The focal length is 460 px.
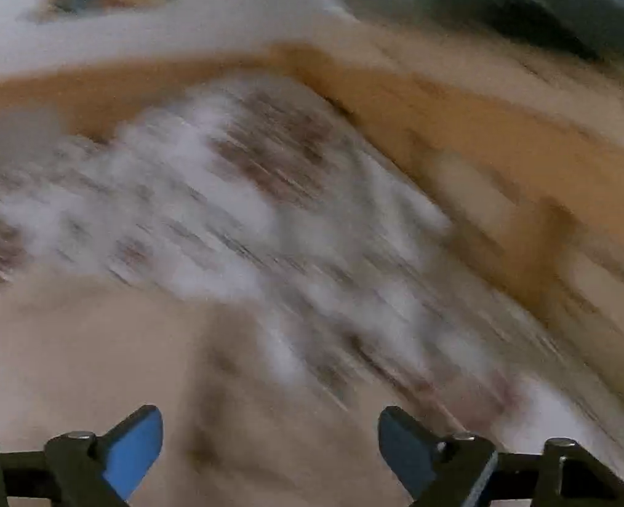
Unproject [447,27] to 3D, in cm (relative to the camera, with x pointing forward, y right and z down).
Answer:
(37.1, 12.5, -20.7)

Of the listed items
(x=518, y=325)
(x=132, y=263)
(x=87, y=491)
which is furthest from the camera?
(x=132, y=263)

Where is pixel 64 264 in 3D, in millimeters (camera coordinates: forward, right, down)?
(417, -249, 7)

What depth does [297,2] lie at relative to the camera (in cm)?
71.2

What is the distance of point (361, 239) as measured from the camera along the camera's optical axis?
1.417 feet

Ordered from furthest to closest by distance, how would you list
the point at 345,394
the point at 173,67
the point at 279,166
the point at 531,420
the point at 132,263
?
the point at 173,67, the point at 279,166, the point at 132,263, the point at 345,394, the point at 531,420

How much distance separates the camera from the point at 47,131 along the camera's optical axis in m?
0.602

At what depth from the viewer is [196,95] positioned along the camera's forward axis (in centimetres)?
58.6

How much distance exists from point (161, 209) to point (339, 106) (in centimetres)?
27.2

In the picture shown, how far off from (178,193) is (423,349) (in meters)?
0.313

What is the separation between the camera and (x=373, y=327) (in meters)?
0.266

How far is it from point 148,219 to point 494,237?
0.334 meters

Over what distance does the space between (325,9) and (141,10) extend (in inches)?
12.34

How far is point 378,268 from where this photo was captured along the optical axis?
0.392 m

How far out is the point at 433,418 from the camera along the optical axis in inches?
7.75

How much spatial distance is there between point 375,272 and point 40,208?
1.252 ft

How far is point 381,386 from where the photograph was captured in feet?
0.738

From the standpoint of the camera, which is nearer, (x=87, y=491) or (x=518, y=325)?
(x=87, y=491)

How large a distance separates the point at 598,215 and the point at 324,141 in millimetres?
332

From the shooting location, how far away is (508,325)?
305 millimetres

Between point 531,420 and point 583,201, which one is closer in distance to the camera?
point 531,420

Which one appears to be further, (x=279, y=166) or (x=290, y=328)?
(x=279, y=166)

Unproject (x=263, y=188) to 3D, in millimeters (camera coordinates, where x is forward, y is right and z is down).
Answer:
(467, -49, -67)
